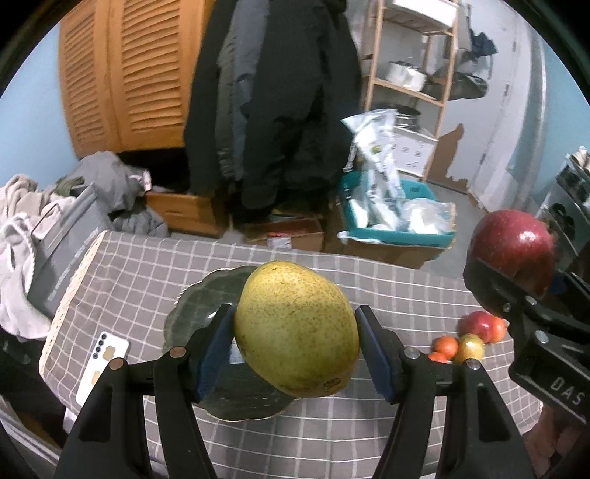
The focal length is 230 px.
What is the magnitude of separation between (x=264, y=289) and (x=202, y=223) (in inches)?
33.82

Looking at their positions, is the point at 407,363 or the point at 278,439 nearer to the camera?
the point at 407,363

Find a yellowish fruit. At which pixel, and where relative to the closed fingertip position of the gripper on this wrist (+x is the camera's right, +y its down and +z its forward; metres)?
[470, 346], offset (0.314, 0.139, 0.150)

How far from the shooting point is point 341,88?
1.557 feet

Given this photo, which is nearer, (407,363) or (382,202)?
(407,363)

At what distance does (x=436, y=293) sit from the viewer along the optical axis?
0.405m

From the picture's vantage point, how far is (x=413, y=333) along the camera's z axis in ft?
1.170

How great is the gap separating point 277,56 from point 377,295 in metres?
0.560

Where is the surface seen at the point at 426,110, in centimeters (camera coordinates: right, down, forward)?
(64.4, -67.4, 80.7)

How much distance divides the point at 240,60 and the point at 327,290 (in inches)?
21.94

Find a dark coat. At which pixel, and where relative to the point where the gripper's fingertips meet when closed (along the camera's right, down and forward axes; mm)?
[280, 103], offset (-30, -363, 304)

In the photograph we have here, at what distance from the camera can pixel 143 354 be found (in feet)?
0.957

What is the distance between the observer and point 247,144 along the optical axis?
507mm

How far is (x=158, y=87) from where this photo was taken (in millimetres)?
467

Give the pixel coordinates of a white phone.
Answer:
(101, 365)

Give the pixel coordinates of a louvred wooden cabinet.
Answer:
[125, 74]

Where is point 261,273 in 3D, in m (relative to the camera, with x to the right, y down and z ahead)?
(-0.015, 0.012, 0.108)

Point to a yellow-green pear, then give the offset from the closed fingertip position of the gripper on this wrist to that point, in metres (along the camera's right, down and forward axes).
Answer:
(297, 328), offset (0.002, -0.003, -0.045)

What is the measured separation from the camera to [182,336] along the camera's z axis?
11.65 inches

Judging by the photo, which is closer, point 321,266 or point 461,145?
point 321,266

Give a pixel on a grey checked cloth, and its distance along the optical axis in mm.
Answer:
(147, 280), 383 mm

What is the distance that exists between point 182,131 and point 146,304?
1.771ft

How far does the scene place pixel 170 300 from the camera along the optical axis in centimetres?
37.0
